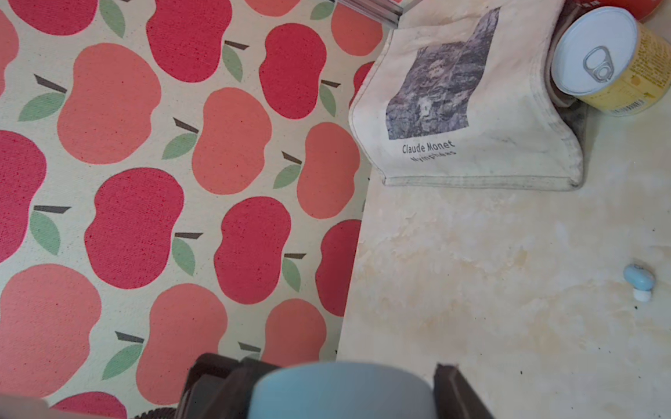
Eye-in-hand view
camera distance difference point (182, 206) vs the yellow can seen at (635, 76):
38.0 cm
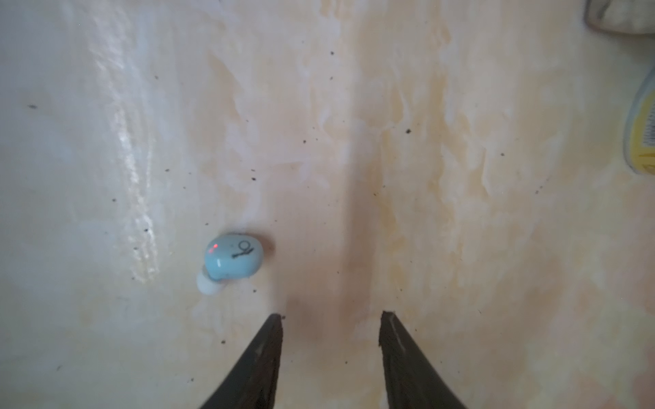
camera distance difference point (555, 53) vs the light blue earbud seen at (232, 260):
3.2 cm
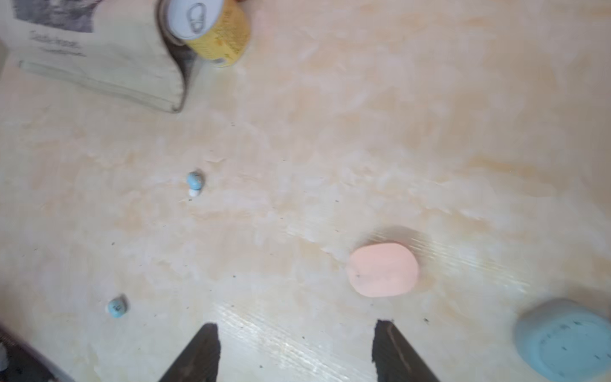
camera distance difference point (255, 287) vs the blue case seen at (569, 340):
9.3 cm
